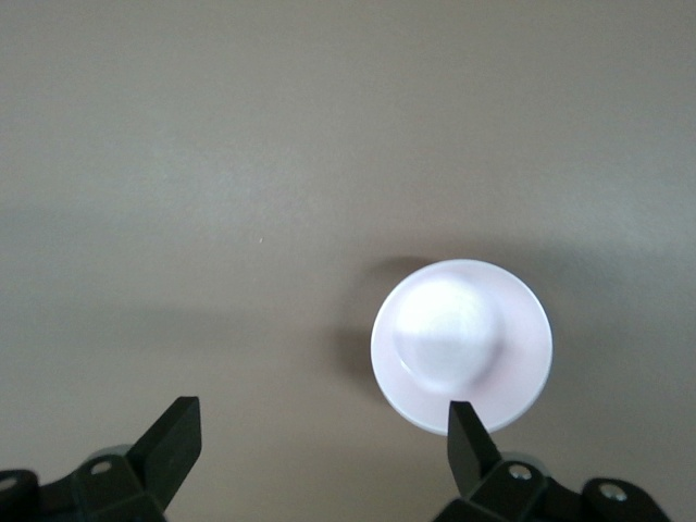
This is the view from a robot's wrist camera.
> depth of the spot at pixel 447,224
Report lengths in millimetres.
320 mm
> Less than 150 mm from the camera: is that where the spot at pixel 151,419 is?
No
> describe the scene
A pale, round bowl-like dish sits on a plain grey-beige surface, right of center, with soft shadows around it. Two black gripper fingers with screws come in from the bottom edge, and the right one overlaps the dish's rim in the view. The rest of the surface is basically empty.
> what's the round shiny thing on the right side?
a bowl, or a similar shallow dish
> Tell me the distance from the viewpoint to the pink bowl near 461,344. Report lengths in millimetres.
316 mm
> camera to the spot at pixel 440,447 distance pls
Report lengths in millimetres.
336 mm
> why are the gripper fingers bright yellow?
They're not yellow, they're black.
